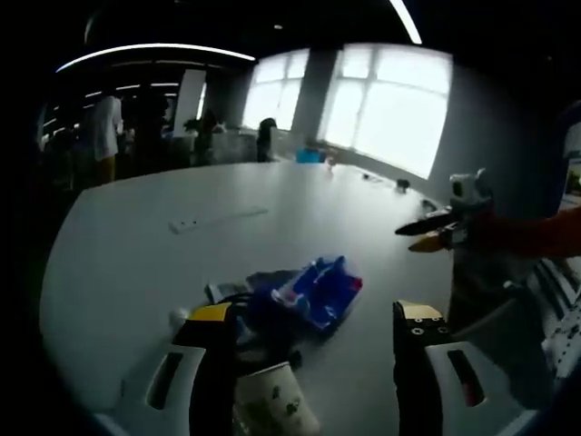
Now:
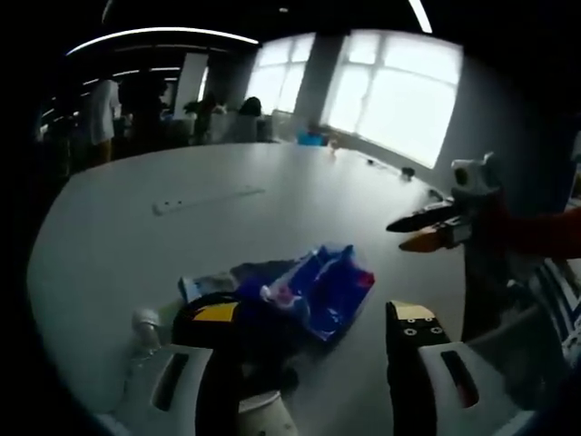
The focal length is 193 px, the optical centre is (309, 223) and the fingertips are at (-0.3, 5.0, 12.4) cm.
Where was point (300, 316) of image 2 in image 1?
[302, 311]
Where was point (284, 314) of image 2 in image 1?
[290, 311]
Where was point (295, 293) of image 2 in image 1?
[298, 294]
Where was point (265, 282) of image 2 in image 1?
[275, 286]
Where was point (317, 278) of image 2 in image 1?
[315, 282]
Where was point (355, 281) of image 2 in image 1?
[346, 284]
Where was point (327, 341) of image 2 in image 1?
[324, 331]
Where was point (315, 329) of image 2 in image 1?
[314, 320]
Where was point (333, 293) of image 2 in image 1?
[328, 294]
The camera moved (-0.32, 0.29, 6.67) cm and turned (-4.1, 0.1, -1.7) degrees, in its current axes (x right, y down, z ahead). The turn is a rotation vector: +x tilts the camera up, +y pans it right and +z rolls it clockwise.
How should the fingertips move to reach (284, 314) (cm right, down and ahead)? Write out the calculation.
Match in image 1: (290, 311)
Lens distortion: small
With the camera's turn undone = (290, 311) rotated by (4.1, -0.1, 1.7) degrees = (288, 294)
Parallax in y = 294 - 314 = -20 px
Pixels from centre = 294 - 223 = 71 px
Depth = (focal length * move down - pixels from centre * move ahead) / parallax = (193 * 0.29 - 71 * 6.67) / (-20) = (55.97 - 473.57) / (-20) = -417.6 / (-20) = 20.9 cm
Right of the camera: about -2.9 cm
Down from the camera: about 10.7 cm
From the fingertips = (right, down, depth) - fingertips = (-2.9, 10.7, 20.9) - (-0.3, 5.0, 12.4) = (-2.6, 5.7, 8.5) cm
Would closing now pinch that exact spot? no
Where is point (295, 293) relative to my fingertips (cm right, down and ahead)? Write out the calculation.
Match in image 1: (298, 294)
Lens distortion: too large to triangulate
Estimated depth: about 22.9 cm
Right of the camera: about -1.7 cm
Down from the camera: about 8.7 cm
From the fingertips = (right, down, depth) - fingertips = (-1.7, 8.7, 22.9) - (-0.3, 5.0, 12.4) = (-1.4, 3.7, 10.5) cm
Would closing now pinch that exact spot? no
